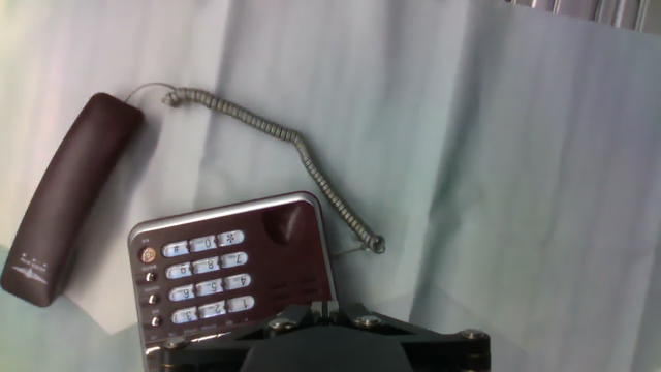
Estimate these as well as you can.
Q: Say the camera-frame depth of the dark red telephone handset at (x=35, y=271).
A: The depth is 0.388 meters.
